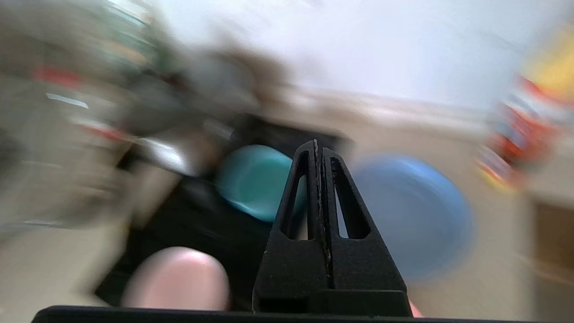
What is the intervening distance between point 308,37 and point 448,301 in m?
0.485

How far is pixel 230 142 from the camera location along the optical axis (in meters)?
0.577

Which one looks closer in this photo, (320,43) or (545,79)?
(545,79)

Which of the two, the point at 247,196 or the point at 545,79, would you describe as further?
the point at 247,196

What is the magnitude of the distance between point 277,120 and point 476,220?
40.2cm

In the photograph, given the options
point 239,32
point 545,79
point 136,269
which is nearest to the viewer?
point 545,79

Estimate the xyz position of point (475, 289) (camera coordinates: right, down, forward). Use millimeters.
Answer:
(237, 159, 367)

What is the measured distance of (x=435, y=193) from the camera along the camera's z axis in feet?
1.493

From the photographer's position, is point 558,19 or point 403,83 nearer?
point 558,19

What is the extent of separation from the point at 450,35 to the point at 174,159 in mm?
497

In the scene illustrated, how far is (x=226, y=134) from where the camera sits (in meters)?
0.569

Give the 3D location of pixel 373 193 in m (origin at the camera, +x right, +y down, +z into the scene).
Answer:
(0.139, 0.048, 0.479)

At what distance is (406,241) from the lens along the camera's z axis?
41.8cm

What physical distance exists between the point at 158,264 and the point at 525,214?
1.816 ft

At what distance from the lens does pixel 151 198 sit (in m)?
0.536

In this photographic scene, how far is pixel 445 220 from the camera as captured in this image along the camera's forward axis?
42.4 centimetres

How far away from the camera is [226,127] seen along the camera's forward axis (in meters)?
0.570

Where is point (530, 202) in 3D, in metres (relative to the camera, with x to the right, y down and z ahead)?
(0.353, 0.055, 0.422)

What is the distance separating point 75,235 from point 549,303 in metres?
0.711

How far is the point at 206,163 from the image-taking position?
0.542 meters

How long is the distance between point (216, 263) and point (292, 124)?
311mm

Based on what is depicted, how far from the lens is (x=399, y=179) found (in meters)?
0.486

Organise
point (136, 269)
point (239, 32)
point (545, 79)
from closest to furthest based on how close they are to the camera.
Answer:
point (545, 79) → point (136, 269) → point (239, 32)
